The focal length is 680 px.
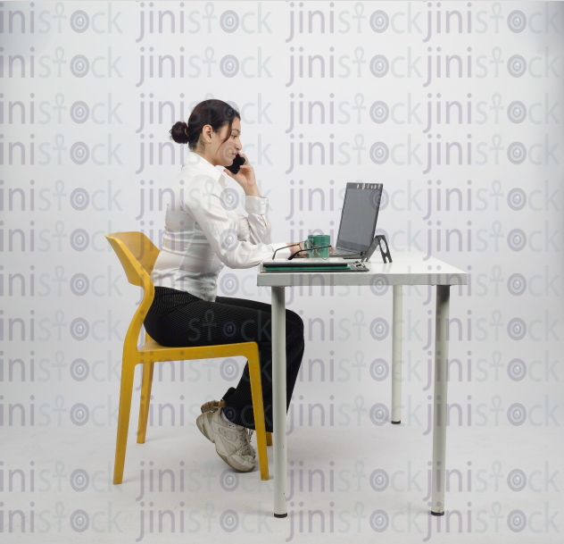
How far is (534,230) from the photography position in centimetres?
375

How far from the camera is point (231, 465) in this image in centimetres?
230

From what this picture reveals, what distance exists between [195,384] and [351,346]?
801 mm

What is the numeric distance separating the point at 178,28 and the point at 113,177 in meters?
0.84

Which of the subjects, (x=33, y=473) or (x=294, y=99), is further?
(x=294, y=99)

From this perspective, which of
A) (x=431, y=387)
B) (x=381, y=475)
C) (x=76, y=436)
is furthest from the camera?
(x=431, y=387)

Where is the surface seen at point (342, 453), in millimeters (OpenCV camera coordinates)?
(219, 659, 2484)

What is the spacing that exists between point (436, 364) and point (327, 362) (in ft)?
4.80

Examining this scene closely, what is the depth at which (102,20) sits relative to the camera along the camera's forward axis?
3533 mm

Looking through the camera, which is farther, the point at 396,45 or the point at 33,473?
the point at 396,45

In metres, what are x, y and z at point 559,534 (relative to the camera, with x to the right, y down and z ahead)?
(0.75, 0.71, 1.85)

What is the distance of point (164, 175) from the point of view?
140 inches

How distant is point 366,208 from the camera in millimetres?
2381

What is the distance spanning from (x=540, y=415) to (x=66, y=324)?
92.0 inches

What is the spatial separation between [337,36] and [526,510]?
99.2 inches

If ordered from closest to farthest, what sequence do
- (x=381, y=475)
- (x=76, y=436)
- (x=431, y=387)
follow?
(x=381, y=475) → (x=76, y=436) → (x=431, y=387)

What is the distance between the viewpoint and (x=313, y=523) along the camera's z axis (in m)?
1.94

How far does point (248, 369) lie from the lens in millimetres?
2238

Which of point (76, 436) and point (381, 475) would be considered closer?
point (381, 475)

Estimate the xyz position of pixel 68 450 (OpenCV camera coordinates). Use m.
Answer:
(-0.79, 0.66, 2.51)

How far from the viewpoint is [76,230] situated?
142 inches

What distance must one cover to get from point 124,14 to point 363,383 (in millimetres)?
2235

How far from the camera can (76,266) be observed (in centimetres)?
359
